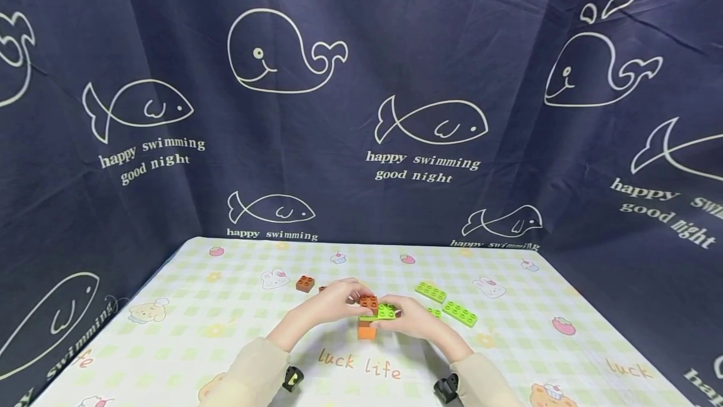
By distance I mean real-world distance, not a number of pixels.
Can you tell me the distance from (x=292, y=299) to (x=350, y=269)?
16.2 centimetres

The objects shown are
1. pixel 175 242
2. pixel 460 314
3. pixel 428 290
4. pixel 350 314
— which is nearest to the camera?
pixel 350 314

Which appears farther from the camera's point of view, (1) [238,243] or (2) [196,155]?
(1) [238,243]

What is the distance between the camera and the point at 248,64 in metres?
0.523

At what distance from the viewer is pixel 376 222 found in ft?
2.446

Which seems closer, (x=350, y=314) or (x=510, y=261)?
(x=350, y=314)

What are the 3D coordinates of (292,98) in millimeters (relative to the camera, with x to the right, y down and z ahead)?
(-142, -241, 560)

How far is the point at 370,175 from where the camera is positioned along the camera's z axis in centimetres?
66.0

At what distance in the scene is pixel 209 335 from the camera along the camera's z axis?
50.3cm

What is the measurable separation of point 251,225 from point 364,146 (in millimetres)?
404

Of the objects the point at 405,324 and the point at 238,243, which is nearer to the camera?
the point at 405,324

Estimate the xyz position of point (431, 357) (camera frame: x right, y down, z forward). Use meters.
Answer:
(0.124, 0.302, 0.499)

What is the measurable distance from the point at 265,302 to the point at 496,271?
572 mm

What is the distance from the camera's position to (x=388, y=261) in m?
0.738

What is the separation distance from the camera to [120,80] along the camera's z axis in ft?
1.647

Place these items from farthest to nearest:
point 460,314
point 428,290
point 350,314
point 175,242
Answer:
1. point 175,242
2. point 428,290
3. point 460,314
4. point 350,314

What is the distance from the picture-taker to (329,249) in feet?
2.525

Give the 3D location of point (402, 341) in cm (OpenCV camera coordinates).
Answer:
(7.6, 28.4, 52.2)

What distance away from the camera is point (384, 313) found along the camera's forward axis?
0.498 m

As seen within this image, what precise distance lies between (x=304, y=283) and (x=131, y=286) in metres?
0.368

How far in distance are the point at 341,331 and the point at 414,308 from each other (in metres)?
0.155

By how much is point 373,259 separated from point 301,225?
224 millimetres

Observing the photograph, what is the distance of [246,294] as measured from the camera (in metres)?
0.600
